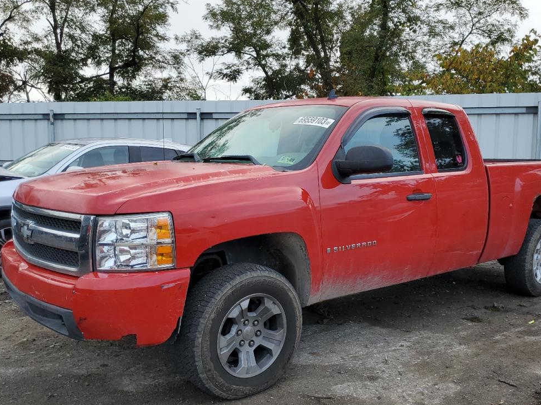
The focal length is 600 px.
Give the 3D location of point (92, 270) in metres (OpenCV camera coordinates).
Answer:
(-0.99, 0.38, 3.35)

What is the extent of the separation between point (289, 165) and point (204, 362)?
1.47 metres

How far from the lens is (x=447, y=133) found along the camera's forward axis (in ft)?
17.4

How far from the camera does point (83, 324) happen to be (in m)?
3.31

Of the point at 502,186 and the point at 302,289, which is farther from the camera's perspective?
the point at 502,186

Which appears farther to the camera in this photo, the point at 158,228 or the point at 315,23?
the point at 315,23

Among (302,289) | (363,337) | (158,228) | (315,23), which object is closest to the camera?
(158,228)

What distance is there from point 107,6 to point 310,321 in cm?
3044

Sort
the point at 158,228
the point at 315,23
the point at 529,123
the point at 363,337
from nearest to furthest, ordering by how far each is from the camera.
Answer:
1. the point at 158,228
2. the point at 363,337
3. the point at 529,123
4. the point at 315,23

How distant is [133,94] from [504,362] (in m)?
29.9

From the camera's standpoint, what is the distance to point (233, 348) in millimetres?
3730

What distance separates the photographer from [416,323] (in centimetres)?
541

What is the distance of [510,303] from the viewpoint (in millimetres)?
6123

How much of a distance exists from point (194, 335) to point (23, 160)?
5.61 metres

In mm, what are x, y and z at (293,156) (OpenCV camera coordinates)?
(167, -325, 4302)

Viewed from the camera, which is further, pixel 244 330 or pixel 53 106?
pixel 53 106

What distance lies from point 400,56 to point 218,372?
2774 centimetres

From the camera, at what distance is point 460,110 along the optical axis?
551 cm

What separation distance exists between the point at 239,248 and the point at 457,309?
2.90m

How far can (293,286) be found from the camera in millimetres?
4207

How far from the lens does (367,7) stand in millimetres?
30450

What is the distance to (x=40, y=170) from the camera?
7.58 metres

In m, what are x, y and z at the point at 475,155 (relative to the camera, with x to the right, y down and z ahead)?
(1.85, -0.42, 5.38)
